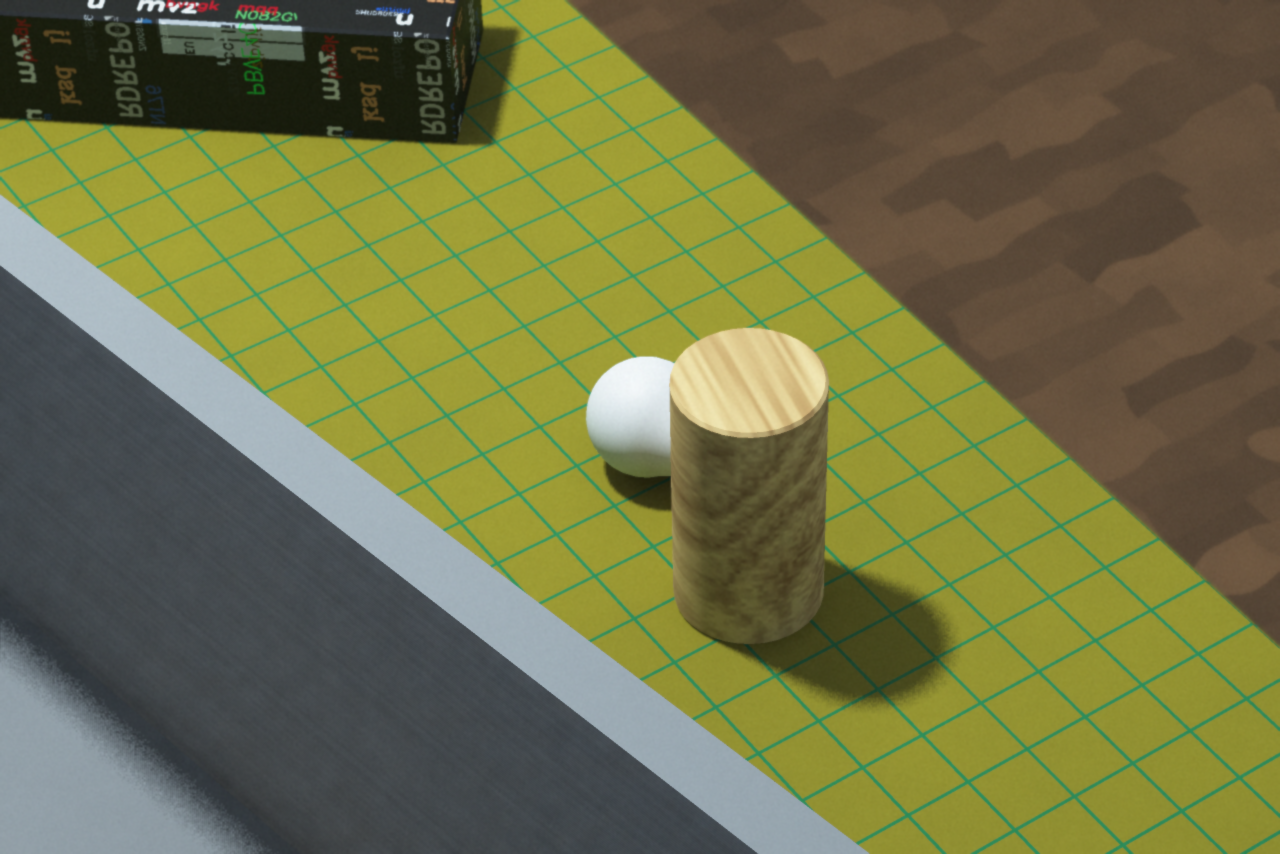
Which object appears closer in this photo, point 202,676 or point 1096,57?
point 202,676

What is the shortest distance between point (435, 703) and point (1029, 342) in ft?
4.77

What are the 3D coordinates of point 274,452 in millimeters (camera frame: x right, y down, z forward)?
(-67, 5, 625)

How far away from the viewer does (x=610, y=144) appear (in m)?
0.88

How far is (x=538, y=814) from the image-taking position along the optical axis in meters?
0.61

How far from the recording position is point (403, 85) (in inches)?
34.06

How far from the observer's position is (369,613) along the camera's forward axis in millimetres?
620

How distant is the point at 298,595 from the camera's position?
63.9 cm

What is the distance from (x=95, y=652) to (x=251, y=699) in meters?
0.07

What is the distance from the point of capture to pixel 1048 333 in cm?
204.8

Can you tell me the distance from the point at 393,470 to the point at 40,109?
16.5 cm

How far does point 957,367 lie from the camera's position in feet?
2.67

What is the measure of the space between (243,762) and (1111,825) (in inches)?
7.16

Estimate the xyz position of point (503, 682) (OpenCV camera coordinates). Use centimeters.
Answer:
(-2.4, 4.5, 59.3)

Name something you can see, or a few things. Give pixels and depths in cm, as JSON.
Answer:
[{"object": "cylinder", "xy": [748, 484], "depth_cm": 71.4}]

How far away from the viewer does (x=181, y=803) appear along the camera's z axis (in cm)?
71.7

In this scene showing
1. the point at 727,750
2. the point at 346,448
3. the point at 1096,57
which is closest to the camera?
the point at 727,750

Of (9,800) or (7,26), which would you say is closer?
(9,800)
